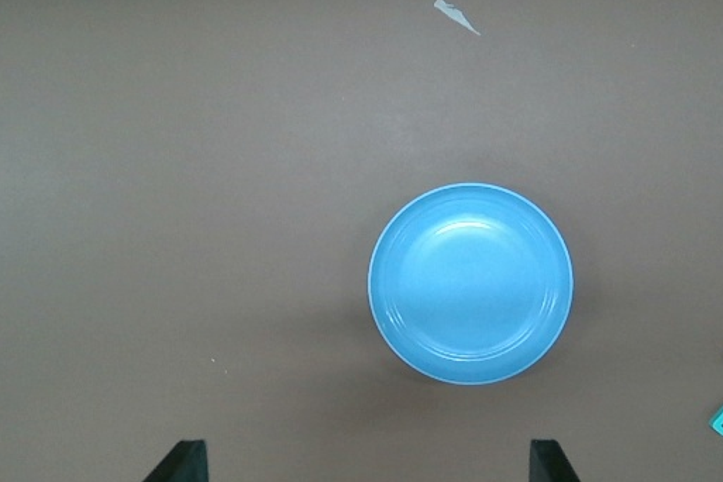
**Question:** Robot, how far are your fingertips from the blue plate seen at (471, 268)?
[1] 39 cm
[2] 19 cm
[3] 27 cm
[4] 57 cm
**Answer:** [1]

